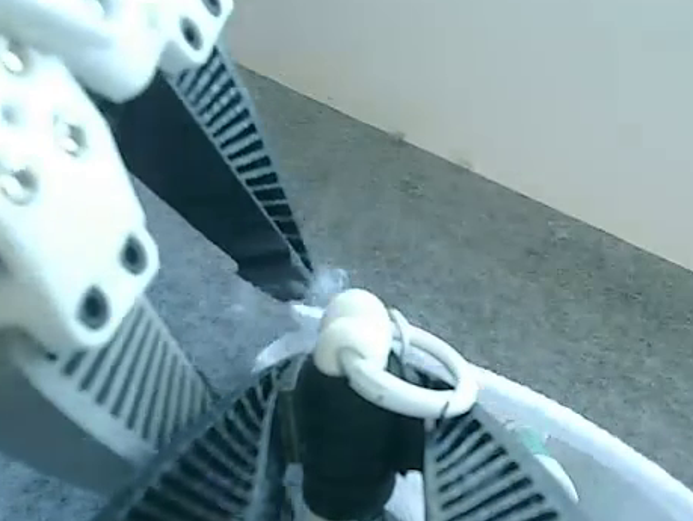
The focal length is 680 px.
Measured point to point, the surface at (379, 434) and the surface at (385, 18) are 0.485 meters apart.
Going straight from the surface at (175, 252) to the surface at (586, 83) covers 0.306 meters.
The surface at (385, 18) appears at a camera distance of 0.544 meters.
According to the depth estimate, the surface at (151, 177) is 0.139 meters from the camera.
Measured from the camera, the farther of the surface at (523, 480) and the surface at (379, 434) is the surface at (379, 434).
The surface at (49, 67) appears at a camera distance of 0.079 meters.
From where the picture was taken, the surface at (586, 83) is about 0.476 meters away.
